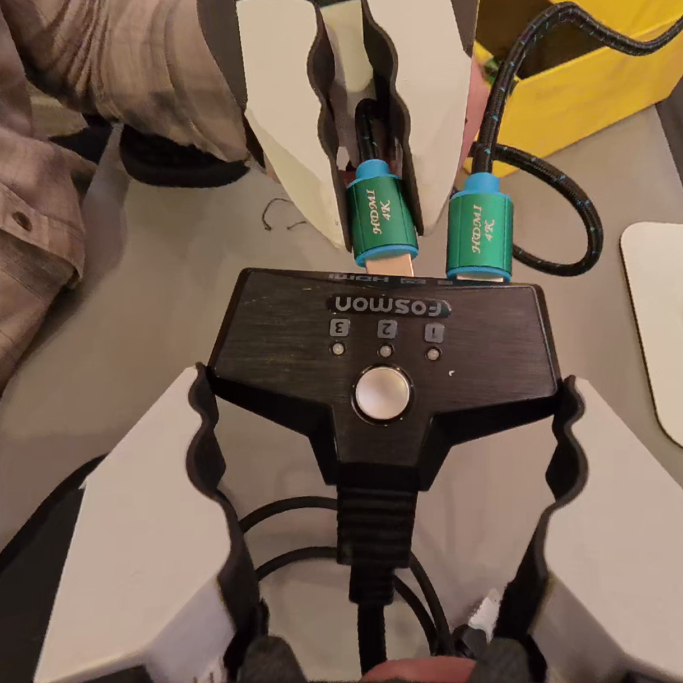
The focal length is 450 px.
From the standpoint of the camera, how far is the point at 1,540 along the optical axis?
0.299 meters

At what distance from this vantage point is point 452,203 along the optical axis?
0.479 ft

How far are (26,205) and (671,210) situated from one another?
0.539 metres

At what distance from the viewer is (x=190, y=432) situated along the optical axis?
10.1 centimetres

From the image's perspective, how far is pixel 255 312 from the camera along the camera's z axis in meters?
0.133

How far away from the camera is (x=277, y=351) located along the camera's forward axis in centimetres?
12.7

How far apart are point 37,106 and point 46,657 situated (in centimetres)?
207.9

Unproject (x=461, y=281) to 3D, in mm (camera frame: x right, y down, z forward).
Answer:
(35, -16, 130)

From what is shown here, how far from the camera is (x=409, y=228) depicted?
0.143m

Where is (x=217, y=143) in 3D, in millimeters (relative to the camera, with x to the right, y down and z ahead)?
(-89, -142, 380)

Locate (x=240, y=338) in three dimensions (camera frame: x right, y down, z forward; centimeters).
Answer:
(-2.7, 0.1, 13.0)

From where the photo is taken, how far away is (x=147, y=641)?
5.8cm

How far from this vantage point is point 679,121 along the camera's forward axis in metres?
0.498

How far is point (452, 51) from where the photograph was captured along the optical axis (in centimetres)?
15.3
